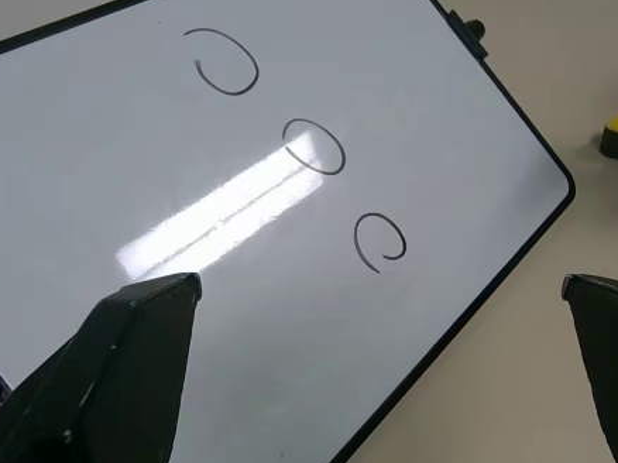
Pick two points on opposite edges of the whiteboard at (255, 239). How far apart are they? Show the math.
True size ≈ 19.5 cm
Edge pixels: (79, 15), (382, 401)
Apparent size = √((382 - 79)² + (401 - 15)²) = 491 px
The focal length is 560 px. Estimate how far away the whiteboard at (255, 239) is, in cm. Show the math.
Depth = focal length · true size / apparent size = 560 · 19.5 / 491 = 22.2 cm
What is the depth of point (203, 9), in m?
0.245
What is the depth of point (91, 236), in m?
0.194
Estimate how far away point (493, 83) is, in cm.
31.8
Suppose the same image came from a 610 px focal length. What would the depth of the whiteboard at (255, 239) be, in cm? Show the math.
Depth = focal length · true size / apparent size = 610 · 19.5 / 491 = 24.2 cm
